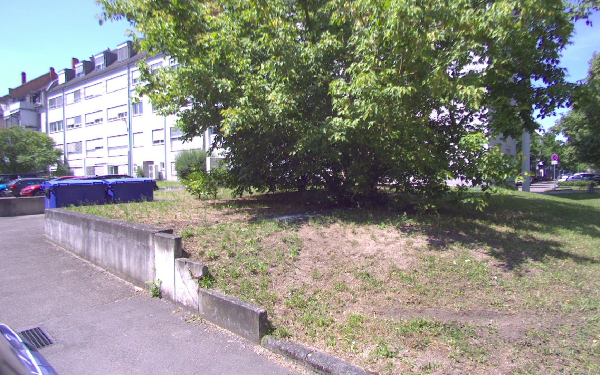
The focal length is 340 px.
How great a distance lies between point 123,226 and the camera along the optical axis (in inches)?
195

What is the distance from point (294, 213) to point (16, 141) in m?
48.4

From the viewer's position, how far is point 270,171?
21.4 ft

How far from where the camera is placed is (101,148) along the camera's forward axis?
128 feet

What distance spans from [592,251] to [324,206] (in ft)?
14.7

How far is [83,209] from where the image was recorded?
7577 mm

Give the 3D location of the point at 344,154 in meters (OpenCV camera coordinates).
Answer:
(0.75, -0.54, 5.79)

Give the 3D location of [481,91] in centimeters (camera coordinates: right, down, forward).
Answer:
(201, -103, 378)

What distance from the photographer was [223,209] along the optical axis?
274 inches

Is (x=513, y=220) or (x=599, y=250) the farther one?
(x=513, y=220)

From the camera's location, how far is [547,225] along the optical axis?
5.54 meters

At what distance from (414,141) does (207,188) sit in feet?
15.3

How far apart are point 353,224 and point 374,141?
5.30 feet

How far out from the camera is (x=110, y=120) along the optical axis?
123ft

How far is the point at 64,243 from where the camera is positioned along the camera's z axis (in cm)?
688

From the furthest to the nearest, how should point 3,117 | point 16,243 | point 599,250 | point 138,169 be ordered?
1. point 3,117
2. point 138,169
3. point 16,243
4. point 599,250

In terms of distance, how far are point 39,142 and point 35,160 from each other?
2874mm

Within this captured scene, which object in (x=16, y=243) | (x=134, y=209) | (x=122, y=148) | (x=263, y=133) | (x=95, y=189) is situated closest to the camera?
(x=263, y=133)

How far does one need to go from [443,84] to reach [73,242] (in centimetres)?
683

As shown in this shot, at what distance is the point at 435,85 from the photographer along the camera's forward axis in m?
4.08

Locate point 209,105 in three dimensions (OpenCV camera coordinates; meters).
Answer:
(-2.11, -1.85, 8.00)

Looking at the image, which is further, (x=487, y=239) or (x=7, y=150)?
(x=7, y=150)

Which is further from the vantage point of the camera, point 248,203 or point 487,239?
point 248,203
